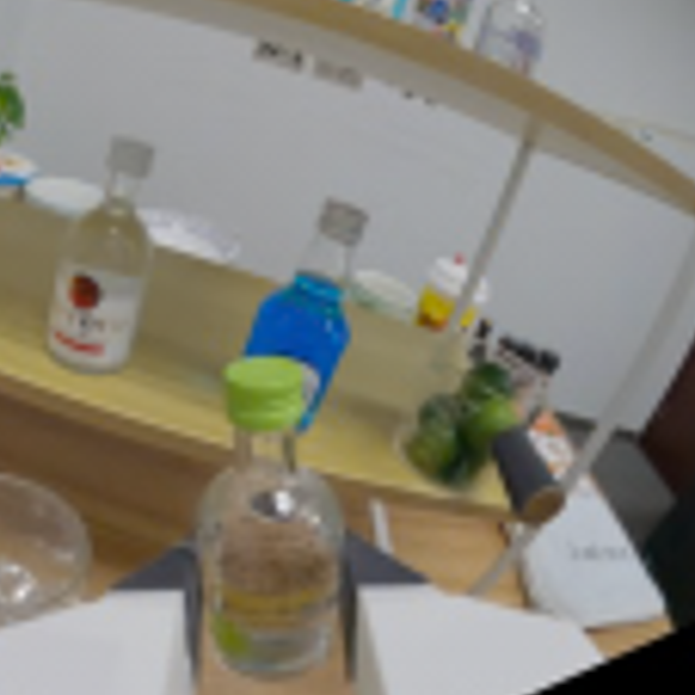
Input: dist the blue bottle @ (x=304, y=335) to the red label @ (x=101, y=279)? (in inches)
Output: 3.2 in
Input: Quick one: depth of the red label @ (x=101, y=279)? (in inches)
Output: 7.4 in
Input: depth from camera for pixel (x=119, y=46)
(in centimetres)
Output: 160.1 cm
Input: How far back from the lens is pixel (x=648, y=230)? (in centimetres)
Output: 221.2 cm
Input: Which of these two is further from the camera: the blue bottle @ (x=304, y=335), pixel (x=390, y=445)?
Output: pixel (x=390, y=445)
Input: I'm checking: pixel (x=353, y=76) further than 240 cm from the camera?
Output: no
